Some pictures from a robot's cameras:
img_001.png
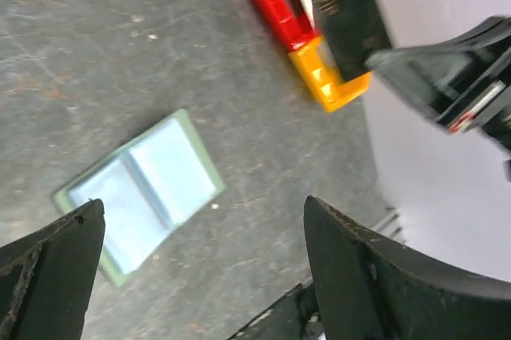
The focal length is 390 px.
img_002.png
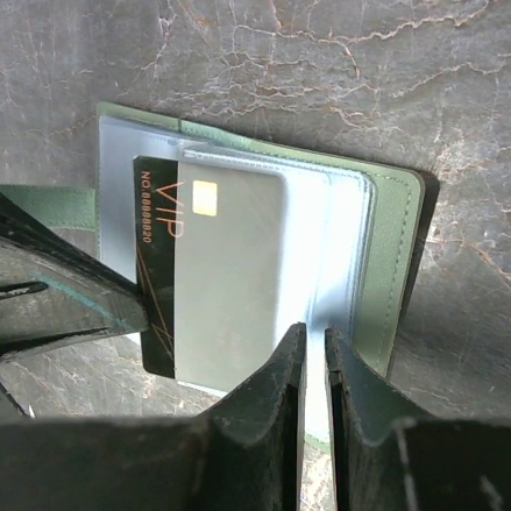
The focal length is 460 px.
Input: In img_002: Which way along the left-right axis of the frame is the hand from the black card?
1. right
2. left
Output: 1
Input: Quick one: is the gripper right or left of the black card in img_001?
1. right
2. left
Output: 2
